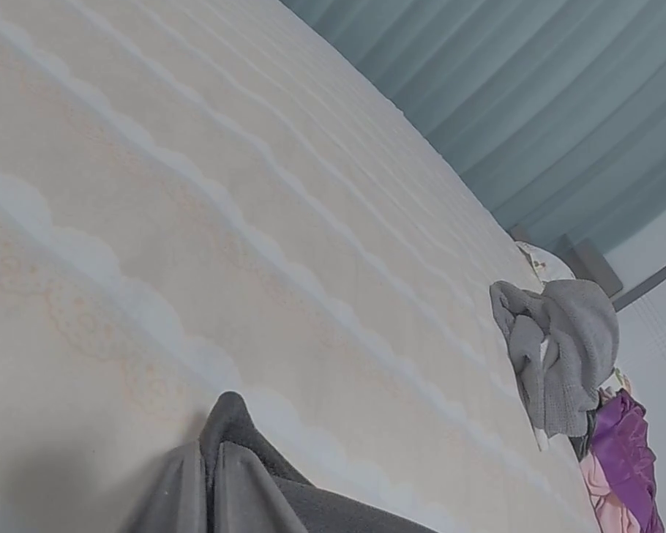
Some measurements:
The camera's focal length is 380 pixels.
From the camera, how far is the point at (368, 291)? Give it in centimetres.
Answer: 24 centimetres.
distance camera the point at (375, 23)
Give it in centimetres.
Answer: Maybe 122 centimetres.
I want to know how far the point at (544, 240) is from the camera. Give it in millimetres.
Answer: The depth is 1626 millimetres.
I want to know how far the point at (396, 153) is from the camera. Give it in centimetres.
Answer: Somewhere near 58 centimetres.
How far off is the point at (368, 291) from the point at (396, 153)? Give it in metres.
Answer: The distance is about 0.40 metres.
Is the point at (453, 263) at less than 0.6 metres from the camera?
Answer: Yes.
